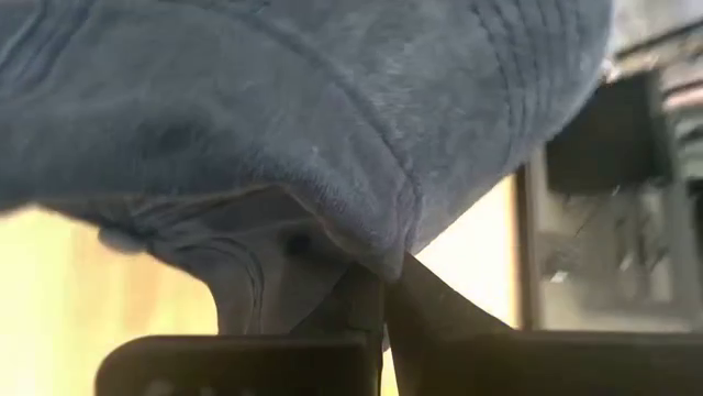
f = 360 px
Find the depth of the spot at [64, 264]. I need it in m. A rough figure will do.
0.19 m
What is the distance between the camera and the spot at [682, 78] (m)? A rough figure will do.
2.47 m
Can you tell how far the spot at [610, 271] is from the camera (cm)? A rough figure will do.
258 cm
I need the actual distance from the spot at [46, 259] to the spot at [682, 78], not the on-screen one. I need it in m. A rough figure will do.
3.50 m
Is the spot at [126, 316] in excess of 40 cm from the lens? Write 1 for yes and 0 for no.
0
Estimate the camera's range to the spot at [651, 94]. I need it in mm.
1864 mm
